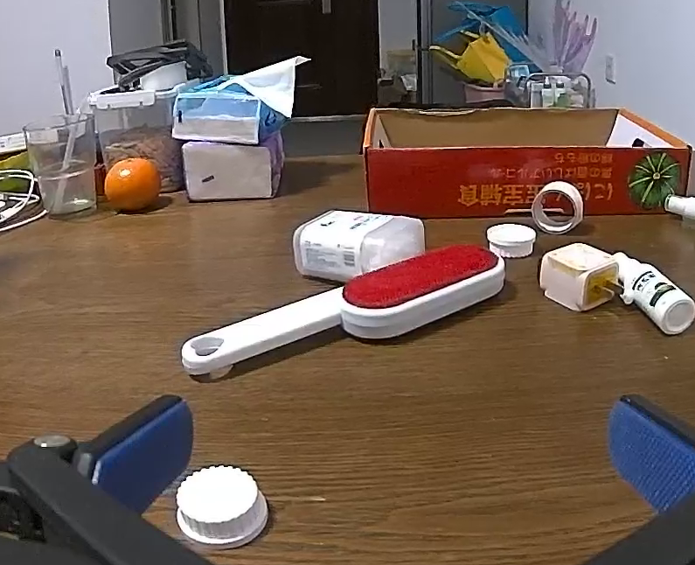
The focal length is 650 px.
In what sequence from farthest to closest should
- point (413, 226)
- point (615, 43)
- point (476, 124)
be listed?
point (615, 43) > point (476, 124) > point (413, 226)

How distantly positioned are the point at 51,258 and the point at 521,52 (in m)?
2.419

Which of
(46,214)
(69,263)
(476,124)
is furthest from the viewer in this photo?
(476,124)

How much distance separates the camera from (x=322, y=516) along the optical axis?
286 millimetres

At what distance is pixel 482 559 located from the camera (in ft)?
0.832

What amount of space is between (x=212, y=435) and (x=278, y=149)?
18.26 inches

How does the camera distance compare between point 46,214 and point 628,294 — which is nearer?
point 628,294

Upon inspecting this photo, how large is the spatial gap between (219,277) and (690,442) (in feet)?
1.526

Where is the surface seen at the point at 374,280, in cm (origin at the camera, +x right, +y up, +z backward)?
(1.8, 0.1, -43.9)

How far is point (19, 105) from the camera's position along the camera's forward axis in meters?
2.782

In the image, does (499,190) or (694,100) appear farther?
(694,100)

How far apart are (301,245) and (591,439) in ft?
0.887

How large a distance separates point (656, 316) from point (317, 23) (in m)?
4.779

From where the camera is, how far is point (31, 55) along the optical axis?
269.2 centimetres

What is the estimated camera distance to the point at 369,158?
0.609m

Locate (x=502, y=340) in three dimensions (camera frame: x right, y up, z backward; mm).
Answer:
(100, -38, -416)

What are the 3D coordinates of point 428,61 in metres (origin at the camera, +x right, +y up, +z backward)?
(0.407, 1.128, -3.199)

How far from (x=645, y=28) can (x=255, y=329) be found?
1.745 metres

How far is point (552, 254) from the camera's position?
0.454 m

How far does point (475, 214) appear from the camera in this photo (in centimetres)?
62.7

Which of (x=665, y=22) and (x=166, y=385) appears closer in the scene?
(x=166, y=385)

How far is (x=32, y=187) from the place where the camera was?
2.521 feet

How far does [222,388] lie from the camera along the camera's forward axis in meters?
0.385
